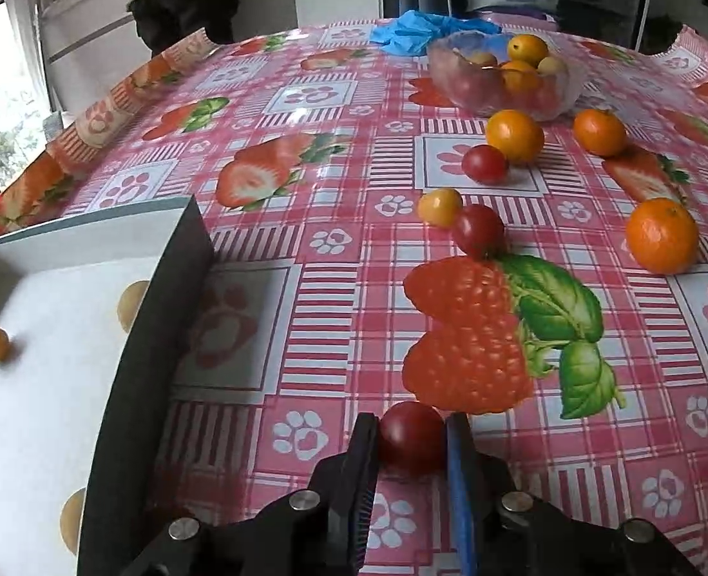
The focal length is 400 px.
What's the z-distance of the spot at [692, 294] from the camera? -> 14.5 centimeters
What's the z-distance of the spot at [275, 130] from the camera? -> 28.7 centimeters
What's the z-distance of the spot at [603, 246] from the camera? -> 17.2 centimeters
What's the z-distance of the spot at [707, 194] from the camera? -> 19.8 centimeters
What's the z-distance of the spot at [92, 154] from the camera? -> 32.7 centimeters
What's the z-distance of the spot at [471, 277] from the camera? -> 16.8 centimeters
